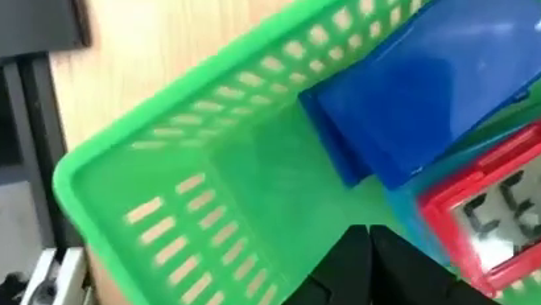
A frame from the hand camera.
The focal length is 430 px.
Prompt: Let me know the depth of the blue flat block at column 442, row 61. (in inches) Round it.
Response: About 4 in.

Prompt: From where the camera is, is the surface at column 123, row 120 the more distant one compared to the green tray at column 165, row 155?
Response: No

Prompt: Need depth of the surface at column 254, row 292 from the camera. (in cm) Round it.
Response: It's 15 cm away.

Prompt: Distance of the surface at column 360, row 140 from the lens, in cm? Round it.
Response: Roughly 12 cm from the viewpoint.

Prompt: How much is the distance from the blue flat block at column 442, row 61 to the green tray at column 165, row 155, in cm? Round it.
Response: About 9 cm.

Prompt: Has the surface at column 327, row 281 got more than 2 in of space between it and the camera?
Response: Yes

